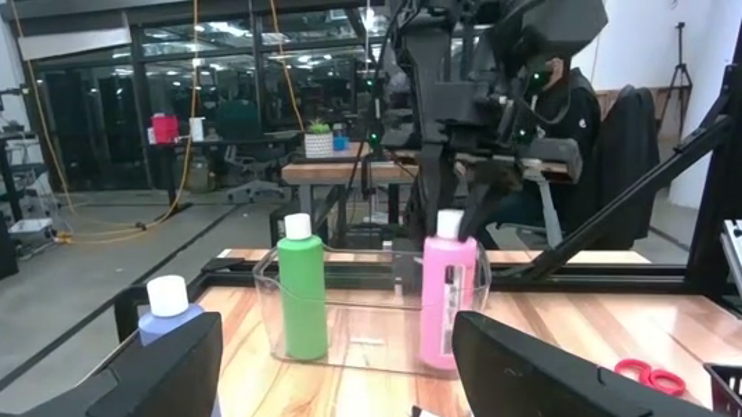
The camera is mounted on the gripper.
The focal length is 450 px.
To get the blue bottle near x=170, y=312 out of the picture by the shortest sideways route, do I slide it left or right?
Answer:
left
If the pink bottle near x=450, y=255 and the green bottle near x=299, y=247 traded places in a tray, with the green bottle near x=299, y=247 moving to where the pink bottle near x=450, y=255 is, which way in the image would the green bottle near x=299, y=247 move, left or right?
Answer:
right
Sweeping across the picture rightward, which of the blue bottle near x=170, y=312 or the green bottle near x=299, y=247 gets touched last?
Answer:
the green bottle
